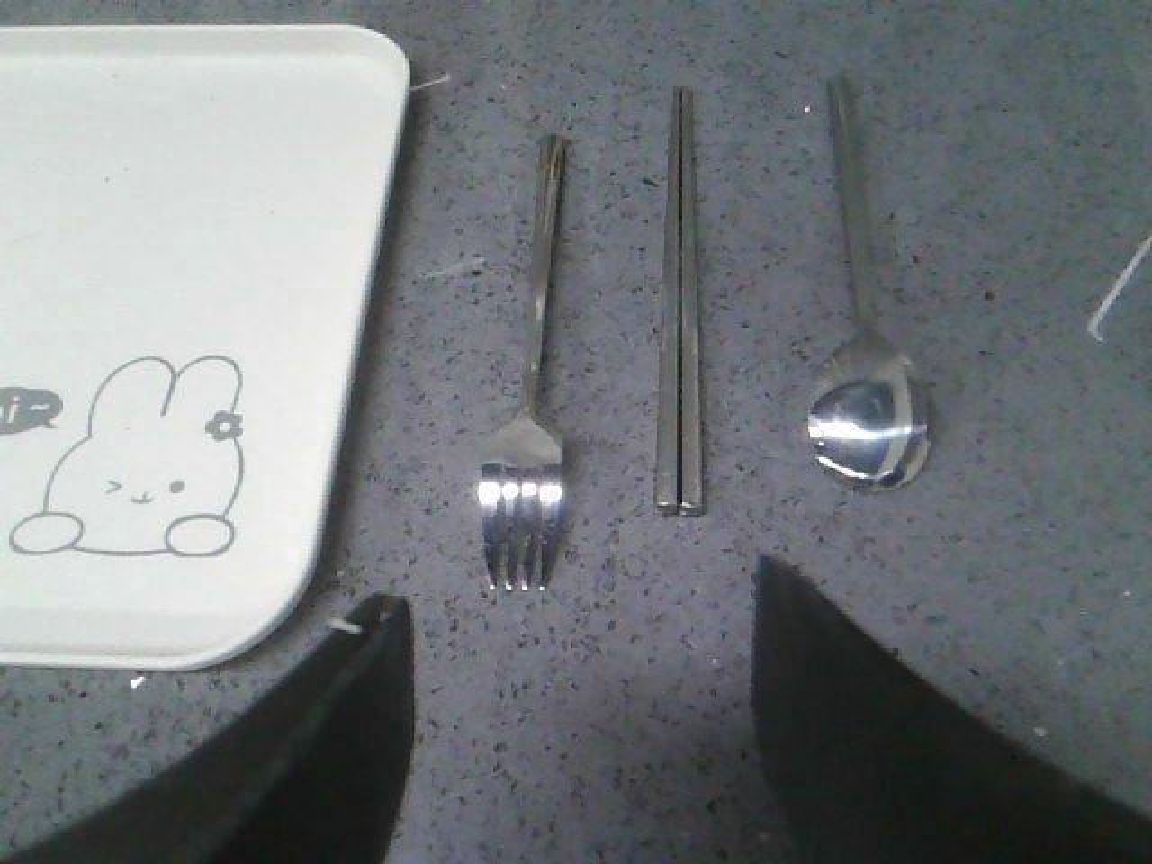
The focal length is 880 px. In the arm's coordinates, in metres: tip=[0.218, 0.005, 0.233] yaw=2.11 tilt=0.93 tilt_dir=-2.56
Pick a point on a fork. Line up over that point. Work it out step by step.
Fork: at (522, 485)
Where the gripper would land: (626, 813)
Gap right in the picture ≈ -0.026 m
Gap up in the picture ≈ 0.090 m
Picture right, in the arm's axes = (cos(yaw), sin(yaw)) = (cos(2.11), sin(2.11)) = (-0.513, 0.858)
Picture up, in the arm's axes = (-sin(yaw), cos(yaw)) = (-0.858, -0.513)
Move = gap right × picture right + gap up × picture up = -0.026 × (-0.513, 0.858) + 0.090 × (-0.858, -0.513) = (-0.064, -0.068) m
Goal = tip + move = (0.218, 0.005) + (-0.064, -0.068) = (0.154, -0.063) m
Length of the move = √((-0.064)² + (-0.068)²) = 0.093 m
Already lined up (within 0.02 m)? 0.093 ≥ 0.02, so no
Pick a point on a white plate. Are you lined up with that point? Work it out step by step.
White plate: at (198, 171)
Where the gripper would land: (626, 813)
Gap right in the picture ≈ -0.153 m
Gap up in the picture ≈ 0.229 m
Picture right, in the arm's axes = (cos(yaw), sin(yaw)) = (cos(2.11), sin(2.11)) = (-0.513, 0.858)
Picture up, in the arm's axes = (-sin(yaw), cos(yaw)) = (-0.858, -0.513)
Move = gap right × picture right + gap up × picture up = -0.153 × (-0.513, 0.858) + 0.229 × (-0.858, -0.513) = (-0.118, -0.249) m
Goal = tip + move = (0.218, 0.005) + (-0.118, -0.249) = (0.100, -0.244) m
Length of the move = √((-0.118)² + (-0.249)²) = 0.276 m
Lined up (within 0.02 m)? 0.276 ≥ 0.02, so no
